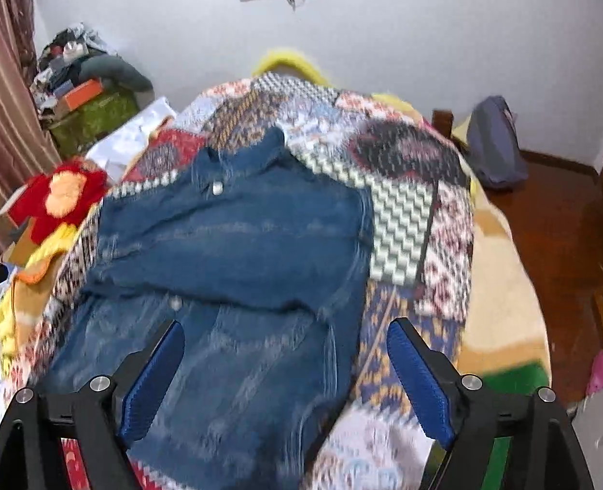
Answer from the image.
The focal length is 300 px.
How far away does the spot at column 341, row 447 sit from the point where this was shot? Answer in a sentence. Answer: The range from the camera to the spot at column 341, row 447 is 8.9 in.
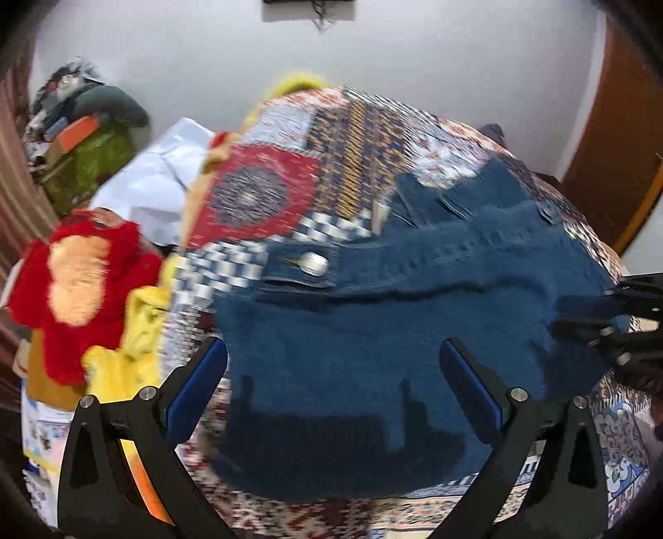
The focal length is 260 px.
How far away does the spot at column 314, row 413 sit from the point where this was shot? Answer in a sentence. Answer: The range from the camera to the spot at column 314, row 413 is 6.4 in.
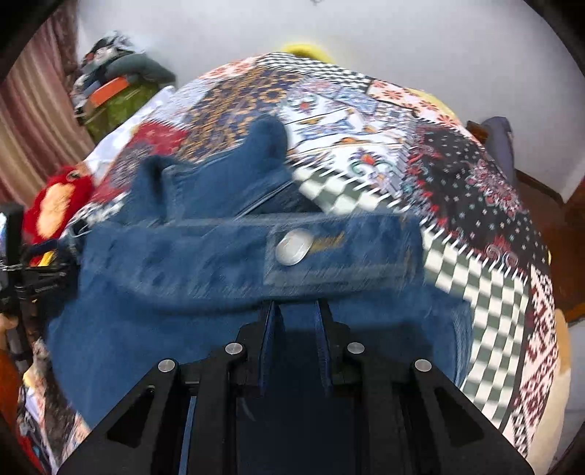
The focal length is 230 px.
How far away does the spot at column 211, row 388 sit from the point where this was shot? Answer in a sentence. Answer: The range from the camera to the spot at column 211, row 388 is 2.1 in.
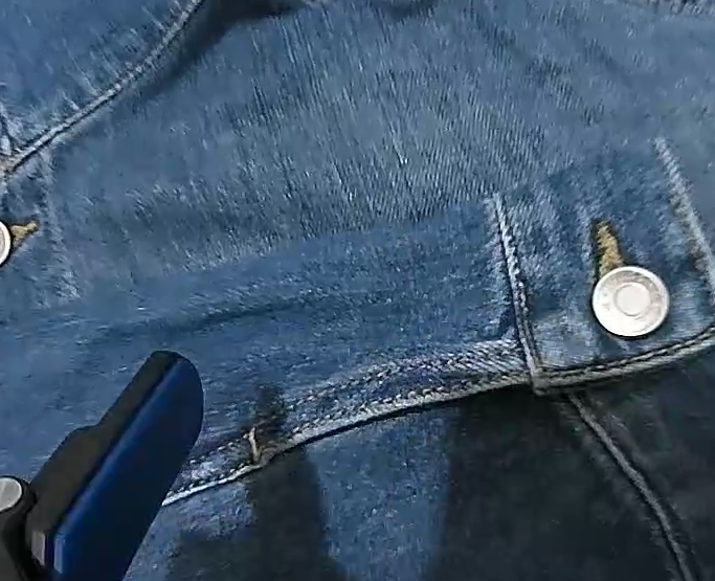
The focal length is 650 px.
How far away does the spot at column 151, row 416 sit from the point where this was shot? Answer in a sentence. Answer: The range from the camera to the spot at column 151, row 416 is 3.9 in.
